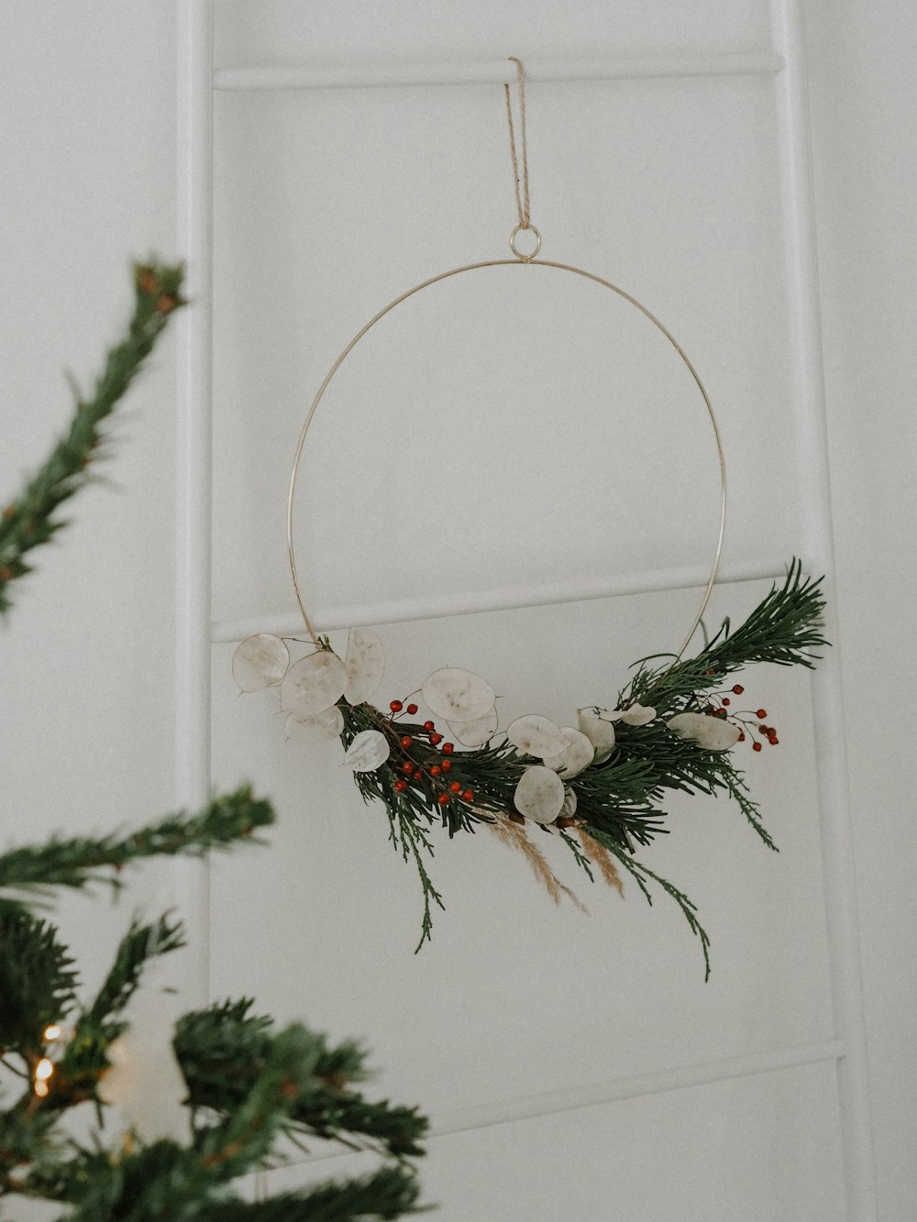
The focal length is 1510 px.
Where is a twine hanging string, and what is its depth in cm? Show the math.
Position in the image: (520, 177)
Endpoints: (513, 55), (524, 260)
Span in pixels = √((524 - 513)² + (260 - 55)²) = 205 px
True span ≈ 14.9 cm
Distance = focal length · true span / span in pixels = 1510 · 14.9 / 205 = 109.8 cm
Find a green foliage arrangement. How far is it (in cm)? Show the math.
Position in the image: (546, 755)
Endpoints: (288, 731), (777, 736)
Span in pixels = √((777 - 288)² + (736 - 731)²) = 489 px
True span ≈ 32.6 cm
Distance = focal length · true span / span in pixels = 1510 · 32.6 / 489 = 100.7 cm
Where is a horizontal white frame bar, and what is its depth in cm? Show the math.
Position in the image: (494, 599)
Endpoints: (211, 633), (807, 569)
Span in pixels = √((807 - 211)² + (633 - 569)²) = 599 px
True span ≈ 41.1 cm
Distance = focal length · true span / span in pixels = 1510 · 41.1 / 599 = 103.6 cm
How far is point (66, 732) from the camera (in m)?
1.028
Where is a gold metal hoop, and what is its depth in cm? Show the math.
Position in the image: (447, 276)
Endpoints: (308, 415), (704, 390)
Span in pixels = √((704 - 308)² + (415 - 390)²) = 397 px
True span ≈ 27.2 cm
Distance = focal length · true span / span in pixels = 1510 · 27.2 / 397 = 103.5 cm
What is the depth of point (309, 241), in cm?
106.3
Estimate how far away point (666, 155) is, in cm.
112.6
